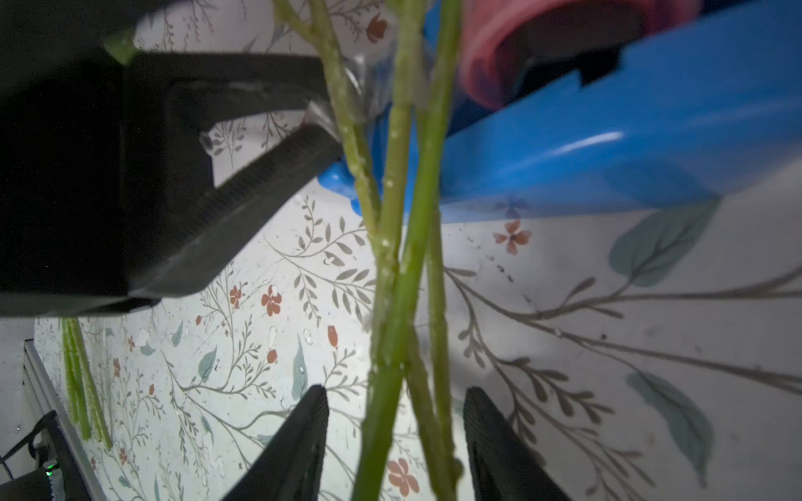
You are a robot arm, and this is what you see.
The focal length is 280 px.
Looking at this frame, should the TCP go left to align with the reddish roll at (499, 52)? No
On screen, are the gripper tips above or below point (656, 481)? In the photo, the gripper tips are above point (656, 481).
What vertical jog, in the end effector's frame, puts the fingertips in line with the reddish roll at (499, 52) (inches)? Move 3.7 inches up.
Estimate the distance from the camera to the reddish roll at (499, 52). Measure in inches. Around 2.1 inches.
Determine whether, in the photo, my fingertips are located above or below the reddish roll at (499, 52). The fingertips appear below the reddish roll at (499, 52) in the photo.
